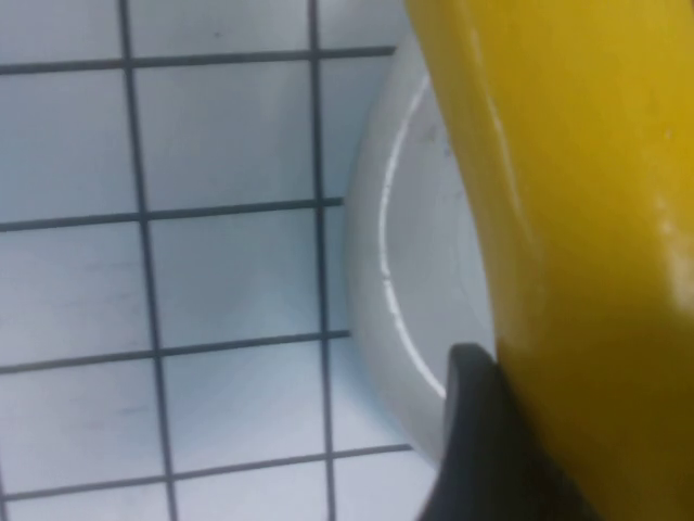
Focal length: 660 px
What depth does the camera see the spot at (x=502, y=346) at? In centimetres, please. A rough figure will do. Roughly 10 centimetres.
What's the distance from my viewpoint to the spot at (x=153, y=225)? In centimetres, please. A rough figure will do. Maybe 18 centimetres.
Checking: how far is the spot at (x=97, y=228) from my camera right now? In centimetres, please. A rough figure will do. It's roughly 18 centimetres from the lens.
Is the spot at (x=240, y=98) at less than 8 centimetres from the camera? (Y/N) N.
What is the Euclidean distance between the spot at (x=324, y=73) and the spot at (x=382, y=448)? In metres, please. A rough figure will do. Straight line: 0.11 metres.
